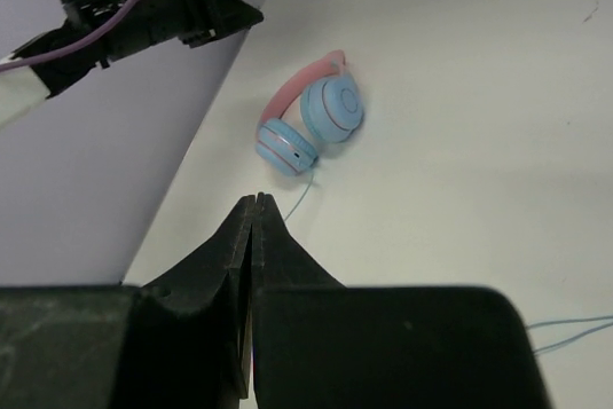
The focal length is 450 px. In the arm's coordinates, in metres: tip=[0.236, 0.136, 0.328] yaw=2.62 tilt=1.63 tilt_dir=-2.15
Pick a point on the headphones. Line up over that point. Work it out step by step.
Headphones: pixel (331, 107)
Spot straight below the gripper: (561, 400)
Offset right in the picture ≈ -0.104 m
Offset up in the picture ≈ 0.329 m
Picture right, in the arm's axes = (cos(yaw), sin(yaw)) = (cos(2.62), sin(2.62)) = (-0.867, 0.498)
Picture up, in the arm's axes = (-sin(yaw), cos(yaw)) = (-0.498, -0.867)
Move = offset right · picture right + offset up · picture up = -0.104 · (-0.867, 0.498) + 0.329 · (-0.498, -0.867) = (-0.074, -0.337) m
Goal = tip + move = (0.236, 0.136) + (-0.074, -0.337) = (0.162, -0.201) m
Distance to move = √((-0.074)² + (-0.337)²) = 0.345 m
Lined up before moving (within 0.02 m)? 0.345 ≥ 0.02, so no
